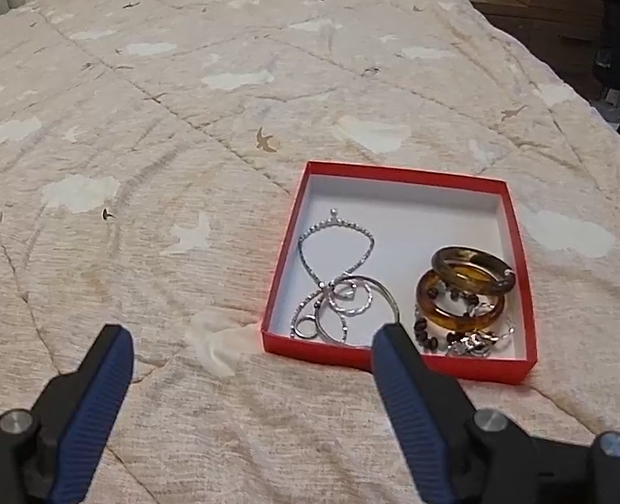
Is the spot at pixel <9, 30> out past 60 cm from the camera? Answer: Yes
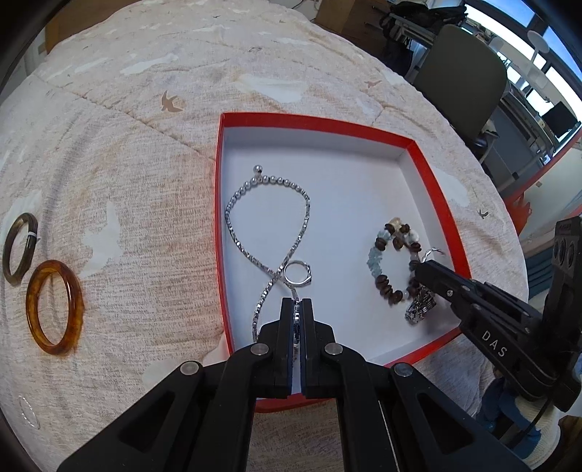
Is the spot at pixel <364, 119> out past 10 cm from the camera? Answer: Yes
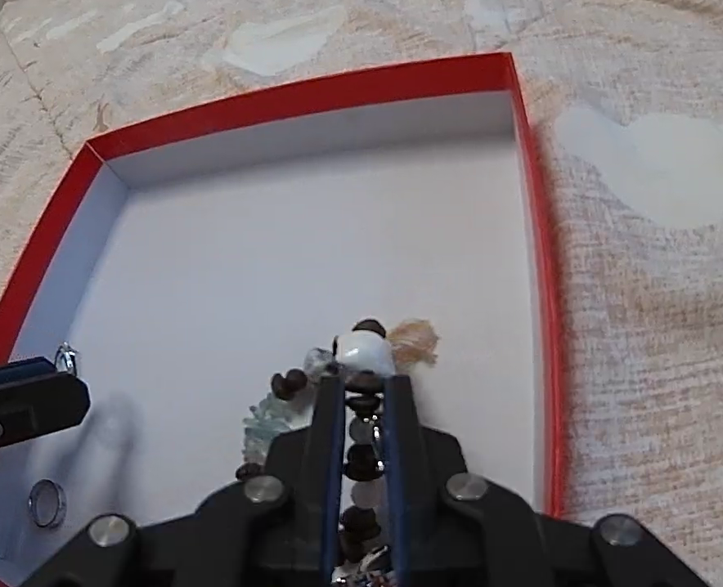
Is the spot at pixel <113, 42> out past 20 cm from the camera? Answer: Yes
